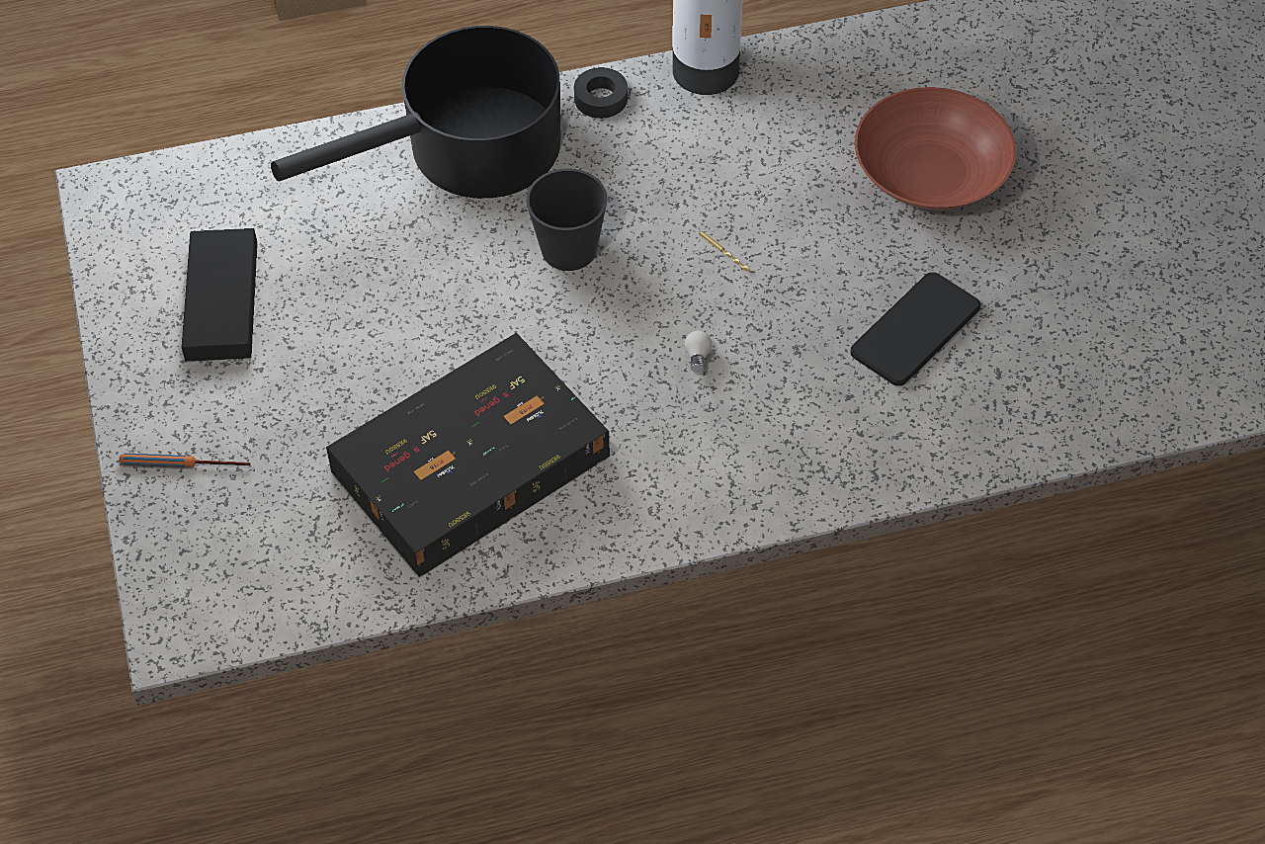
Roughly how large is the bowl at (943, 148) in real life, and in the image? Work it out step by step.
True size ≈ 17.4 cm
Opposite edges: (855, 148), (1016, 148)
Apparent size = 1016 − 855 = 161 px
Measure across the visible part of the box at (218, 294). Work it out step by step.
True size ≈ 7.1 cm
Opposite edges: (186, 293), (254, 296)
Apparent size = √((254 − 186)² + (296 − 293)²) = 68 px
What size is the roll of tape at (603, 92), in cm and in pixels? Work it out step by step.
True size ≈ 5.8 cm
Opposite edges: (574, 92), (627, 92)
Apparent size = 627 − 574 = 53 px
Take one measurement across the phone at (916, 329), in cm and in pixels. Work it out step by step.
True size ≈ 6.8 cm
Opposite edges: (893, 306), (937, 350)
Apparent size = √((937 − 893)² + (350 − 306)²) = 62 px
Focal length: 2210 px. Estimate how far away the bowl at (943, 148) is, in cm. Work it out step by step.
Depth = focal length × true size / apparent size = 2210 × 17.4 / 161 = 238.8 cm
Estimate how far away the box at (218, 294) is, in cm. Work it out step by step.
Depth = focal length × true size / apparent size = 2210 × 7.1 / 68 = 230.8 cm
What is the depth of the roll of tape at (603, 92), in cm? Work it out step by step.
Depth = focal length × true size / apparent size = 2210 × 5.8 / 53 = 241.8 cm
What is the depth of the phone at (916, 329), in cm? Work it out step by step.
Depth = focal length × true size / apparent size = 2210 × 6.8 / 62 = 242.4 cm
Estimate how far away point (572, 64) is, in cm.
336.9
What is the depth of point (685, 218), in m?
2.382
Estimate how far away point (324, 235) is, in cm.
237.2
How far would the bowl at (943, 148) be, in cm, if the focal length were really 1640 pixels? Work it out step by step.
Depth = focal length × true size / apparent size = 1640 × 17.4 / 161 = 177.2 cm
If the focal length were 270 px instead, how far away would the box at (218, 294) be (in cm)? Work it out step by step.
Depth = focal length × true size / apparent size = 270 × 7.1 / 68 = 28.2 cm
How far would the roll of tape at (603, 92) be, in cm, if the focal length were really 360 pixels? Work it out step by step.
Depth = focal length × true size / apparent size = 360 × 5.8 / 53 = 39.4 cm
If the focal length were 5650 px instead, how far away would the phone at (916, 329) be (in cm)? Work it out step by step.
Depth = focal length × true size / apparent size = 5650 × 6.8 / 62 = 619.7 cm
